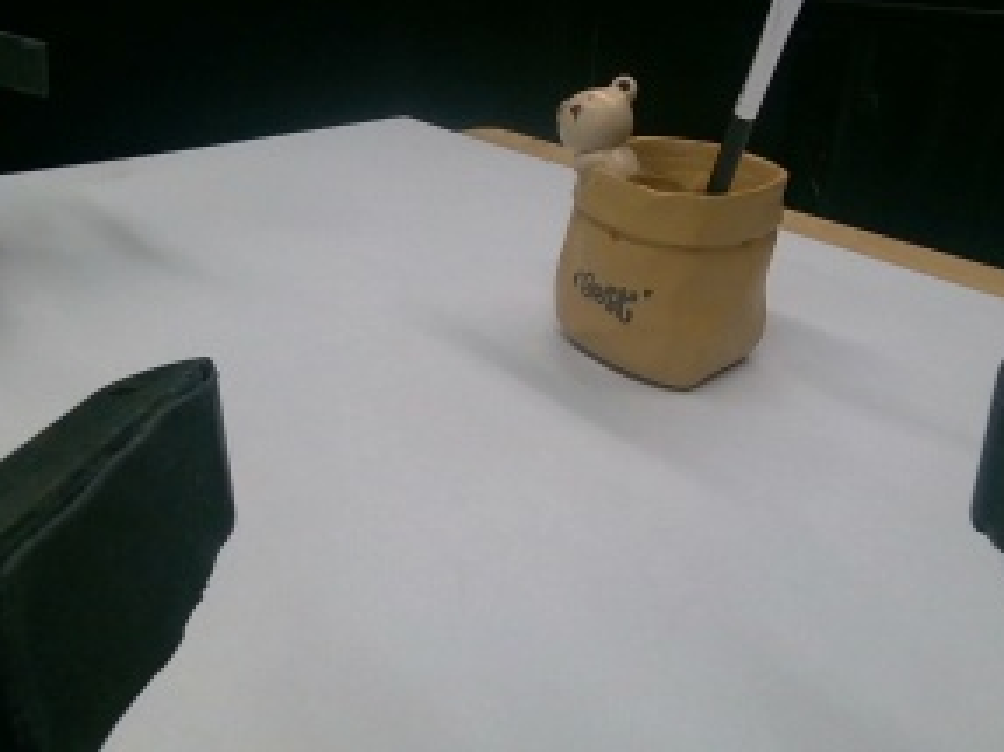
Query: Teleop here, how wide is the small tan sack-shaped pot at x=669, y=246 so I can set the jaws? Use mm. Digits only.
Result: 77
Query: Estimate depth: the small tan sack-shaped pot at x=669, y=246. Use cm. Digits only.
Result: 26.3
